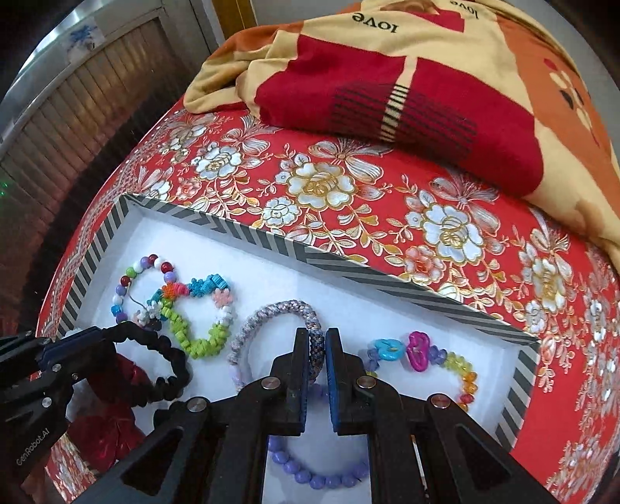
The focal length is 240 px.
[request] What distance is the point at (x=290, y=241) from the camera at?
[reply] The photo places the point at (x=290, y=241) at a depth of 0.119 meters.
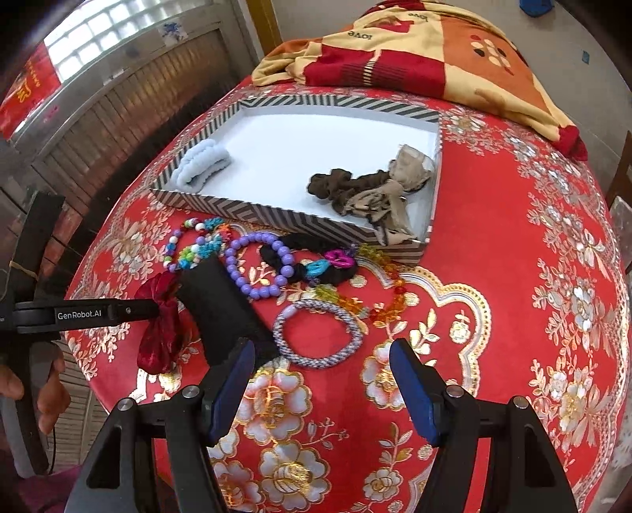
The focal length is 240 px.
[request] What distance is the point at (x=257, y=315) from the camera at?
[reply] The photo places the point at (x=257, y=315) at a depth of 0.181 meters.
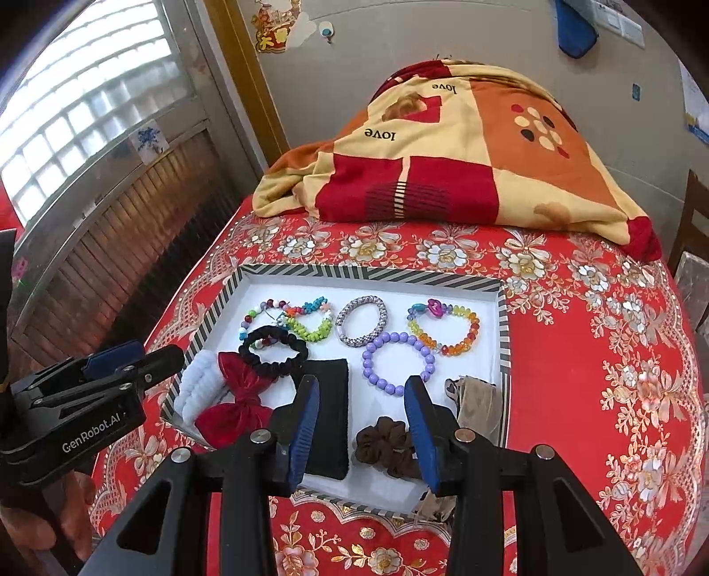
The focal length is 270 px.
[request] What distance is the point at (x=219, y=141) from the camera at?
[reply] The photo places the point at (x=219, y=141) at a depth of 0.532 meters.
